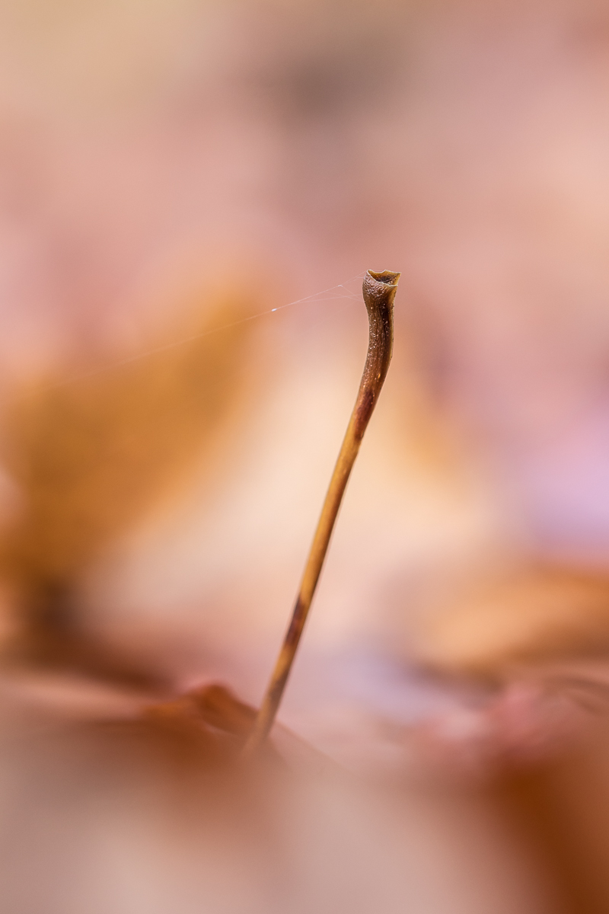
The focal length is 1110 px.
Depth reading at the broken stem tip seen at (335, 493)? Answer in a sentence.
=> Seen from the camera, the broken stem tip seen at (335, 493) lies at a depth of 3.5 inches.
